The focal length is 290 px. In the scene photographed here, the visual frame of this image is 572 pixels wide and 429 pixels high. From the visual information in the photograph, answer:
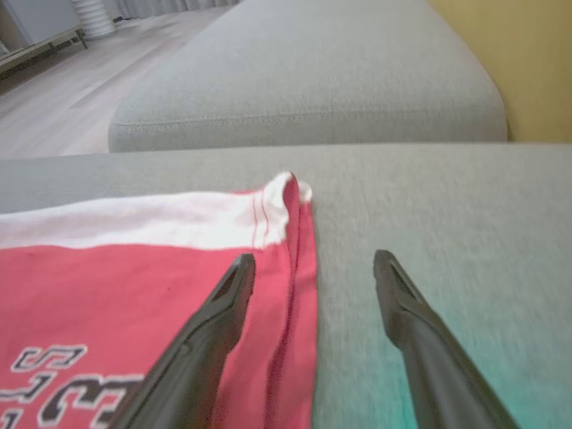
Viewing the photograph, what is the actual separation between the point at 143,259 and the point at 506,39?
0.511 m

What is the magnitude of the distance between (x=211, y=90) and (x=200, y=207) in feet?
1.008

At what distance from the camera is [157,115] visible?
408 millimetres

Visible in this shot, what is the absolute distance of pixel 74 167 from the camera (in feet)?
0.865

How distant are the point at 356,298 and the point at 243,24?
0.631 m

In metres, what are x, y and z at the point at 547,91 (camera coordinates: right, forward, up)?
(0.289, 0.305, 0.137)

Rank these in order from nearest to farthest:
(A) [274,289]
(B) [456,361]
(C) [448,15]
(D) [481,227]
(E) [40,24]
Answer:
(B) [456,361], (A) [274,289], (D) [481,227], (C) [448,15], (E) [40,24]

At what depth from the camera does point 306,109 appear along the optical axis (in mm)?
361

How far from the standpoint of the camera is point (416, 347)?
6.9cm

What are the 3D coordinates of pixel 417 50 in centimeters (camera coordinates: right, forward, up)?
(18.2, 40.7, 22.6)

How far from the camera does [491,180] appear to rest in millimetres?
167

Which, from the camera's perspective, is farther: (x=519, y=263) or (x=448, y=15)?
(x=448, y=15)

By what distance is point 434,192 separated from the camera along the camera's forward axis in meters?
0.163

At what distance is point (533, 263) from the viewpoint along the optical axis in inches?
4.56

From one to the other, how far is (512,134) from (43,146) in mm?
1581

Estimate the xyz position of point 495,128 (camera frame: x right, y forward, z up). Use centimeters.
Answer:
(25.2, 34.0, 10.4)

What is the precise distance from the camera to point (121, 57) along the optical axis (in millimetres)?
2155

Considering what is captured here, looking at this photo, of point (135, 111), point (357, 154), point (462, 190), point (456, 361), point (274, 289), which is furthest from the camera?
point (135, 111)

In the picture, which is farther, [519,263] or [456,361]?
[519,263]

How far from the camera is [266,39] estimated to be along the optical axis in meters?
0.481

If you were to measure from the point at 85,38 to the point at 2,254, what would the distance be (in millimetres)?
3399

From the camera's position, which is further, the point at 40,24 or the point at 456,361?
the point at 40,24

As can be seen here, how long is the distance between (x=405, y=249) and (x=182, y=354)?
103 mm
